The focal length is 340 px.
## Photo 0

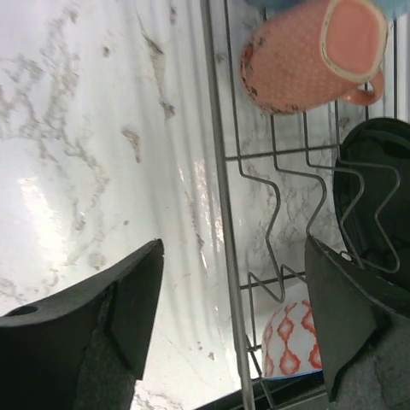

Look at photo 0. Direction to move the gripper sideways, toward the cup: right.
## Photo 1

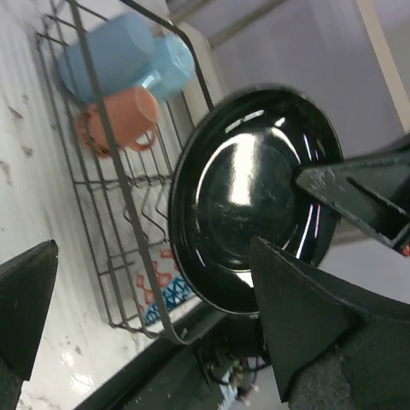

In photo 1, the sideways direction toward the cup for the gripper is left.
